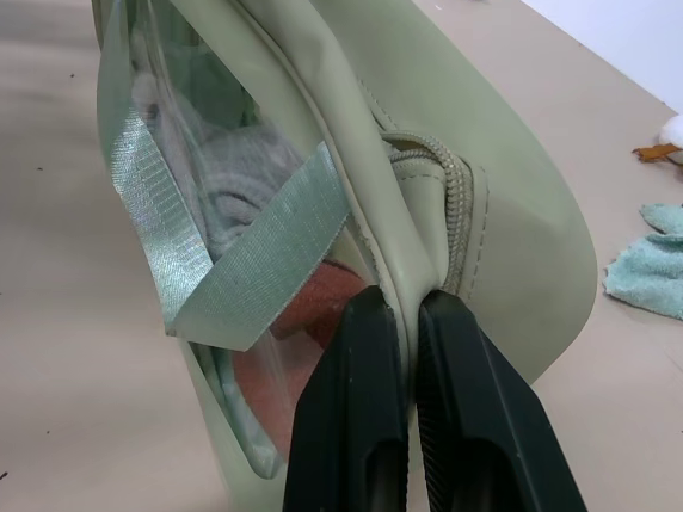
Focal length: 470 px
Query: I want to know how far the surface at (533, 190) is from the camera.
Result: From where the picture was taken, the surface at (533, 190) is about 11.1 cm away.
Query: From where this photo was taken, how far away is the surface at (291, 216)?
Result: The range from the camera to the surface at (291, 216) is 10.7 cm.
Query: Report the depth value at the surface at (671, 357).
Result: From the lens, the surface at (671, 357) is about 29.0 cm away.
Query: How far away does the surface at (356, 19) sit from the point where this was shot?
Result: The depth of the surface at (356, 19) is 12.7 cm.
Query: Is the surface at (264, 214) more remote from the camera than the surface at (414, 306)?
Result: Yes
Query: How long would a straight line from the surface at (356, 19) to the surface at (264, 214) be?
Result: In the real scene, the surface at (356, 19) and the surface at (264, 214) are separated by 6.1 cm, point to point.
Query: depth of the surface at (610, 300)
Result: The range from the camera to the surface at (610, 300) is 31.1 cm.
